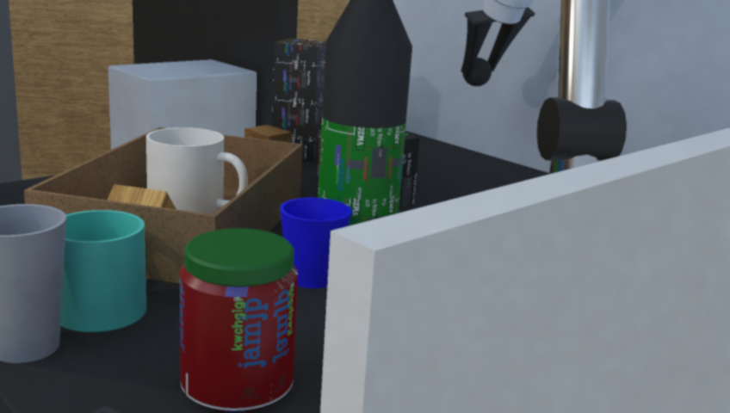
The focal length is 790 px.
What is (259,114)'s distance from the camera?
2285 mm

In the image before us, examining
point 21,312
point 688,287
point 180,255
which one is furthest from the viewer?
point 180,255

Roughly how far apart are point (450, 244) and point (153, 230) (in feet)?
1.816

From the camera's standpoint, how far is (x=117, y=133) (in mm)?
2198

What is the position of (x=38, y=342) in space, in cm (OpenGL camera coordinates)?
(-25.6, -10.7, -61.8)

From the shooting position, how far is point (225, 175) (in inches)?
41.55

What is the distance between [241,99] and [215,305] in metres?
1.744

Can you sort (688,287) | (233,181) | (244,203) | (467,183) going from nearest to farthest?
(688,287) → (244,203) → (233,181) → (467,183)

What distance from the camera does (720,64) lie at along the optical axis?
1034 mm

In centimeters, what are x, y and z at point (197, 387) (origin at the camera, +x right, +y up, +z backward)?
(-12.1, -13.1, -56.8)

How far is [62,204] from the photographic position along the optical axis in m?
0.775

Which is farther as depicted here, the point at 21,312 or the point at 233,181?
the point at 233,181

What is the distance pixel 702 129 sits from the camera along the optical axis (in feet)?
3.497

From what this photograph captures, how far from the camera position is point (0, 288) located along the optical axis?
1.935ft

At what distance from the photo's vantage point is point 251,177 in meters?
1.049

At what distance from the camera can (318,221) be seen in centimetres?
75.1

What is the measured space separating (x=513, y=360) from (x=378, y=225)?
9.5 cm

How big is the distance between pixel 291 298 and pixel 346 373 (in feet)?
1.038

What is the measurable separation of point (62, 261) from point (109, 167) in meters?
0.331

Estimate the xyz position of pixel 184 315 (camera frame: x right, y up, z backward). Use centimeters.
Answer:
(-12.8, -7.8, -56.2)

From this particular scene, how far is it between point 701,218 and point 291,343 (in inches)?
11.97

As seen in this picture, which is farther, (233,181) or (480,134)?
(480,134)

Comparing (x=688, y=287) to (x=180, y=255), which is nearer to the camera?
(x=688, y=287)
